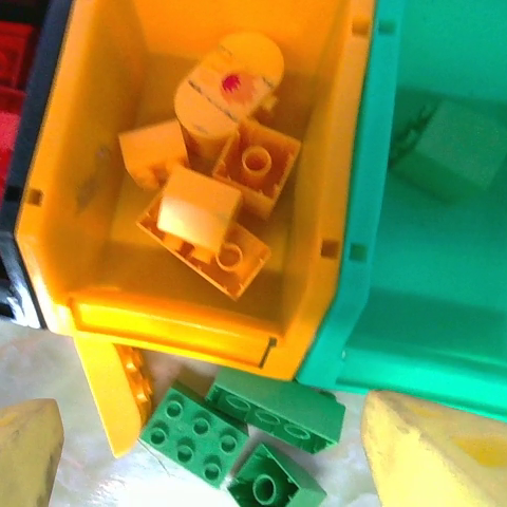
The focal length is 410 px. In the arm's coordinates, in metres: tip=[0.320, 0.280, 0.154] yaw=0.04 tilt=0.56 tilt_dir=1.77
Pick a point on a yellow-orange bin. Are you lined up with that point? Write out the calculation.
Yellow-orange bin: at (105, 158)
Spot straight below the gripper: (231, 357)
Error right in the image ≈ -0.060 m
Error up in the image ≈ 0.096 m
Image right, in the arm's axes = (cos(yaw), sin(yaw)) = (cos(0.04), sin(0.04)) = (0.999, 0.040)
Image up, in the arm's axes = (-sin(yaw), cos(yaw)) = (-0.040, 0.999)
Move = error right × image right + error up × image up = -0.060 × (0.999, 0.040) + 0.096 × (-0.040, 0.999) = (-0.064, 0.094) m
New position = tip + move = (0.320, 0.280) + (-0.064, 0.094) = (0.256, 0.374) m
Distance to move = √((-0.064)² + 0.094²) = 0.114 m
Lined up (within 0.02 m)? 0.114 ≥ 0.02, so no
